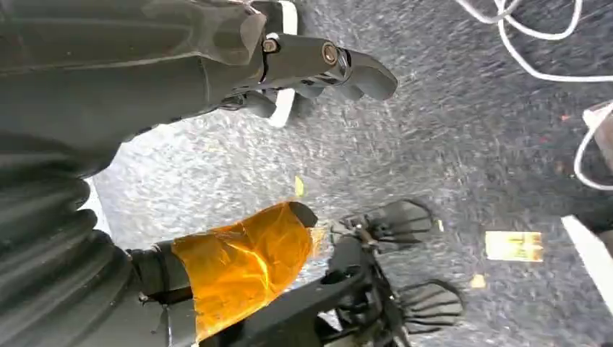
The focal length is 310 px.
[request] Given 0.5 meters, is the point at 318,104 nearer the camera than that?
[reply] nope
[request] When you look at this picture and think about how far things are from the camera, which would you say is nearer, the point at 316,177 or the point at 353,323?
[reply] point at 353,323
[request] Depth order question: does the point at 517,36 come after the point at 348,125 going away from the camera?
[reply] nope
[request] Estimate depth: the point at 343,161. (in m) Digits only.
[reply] 0.778
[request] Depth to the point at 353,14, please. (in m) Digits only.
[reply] 0.705
